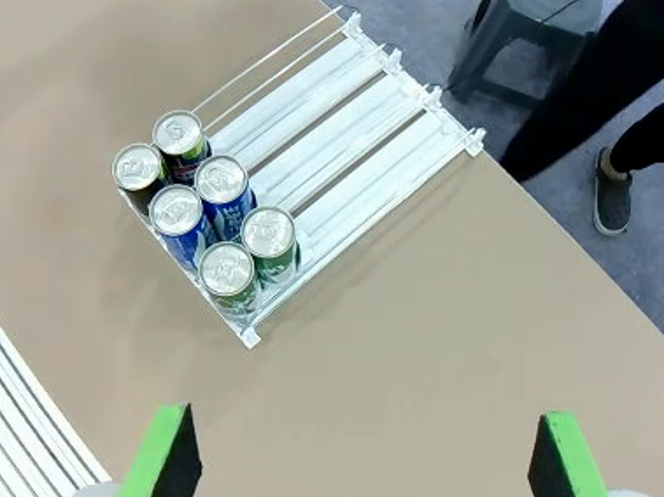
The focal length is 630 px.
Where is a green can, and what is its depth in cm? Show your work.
Location: (268, 233)
Opposite edges: (249, 250), (297, 240)
Apparent size = √((297 - 249)² + (250 - 240)²) = 49 px
Physical size ≈ 4.6 cm
Depth = focal length × physical size / apparent size = 630 × 4.6 / 49 = 59.1 cm
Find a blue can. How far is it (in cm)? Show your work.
Location: (221, 179)
Opposite edges: (205, 206), (250, 186)
Apparent size = √((250 - 205)² + (206 - 186)²) = 49 px
Physical size ≈ 4.7 cm
Depth = focal length × physical size / apparent size = 630 × 4.7 / 49 = 60.4 cm
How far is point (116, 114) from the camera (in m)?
0.765
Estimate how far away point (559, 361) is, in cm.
70.7
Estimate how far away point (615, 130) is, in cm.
184.9
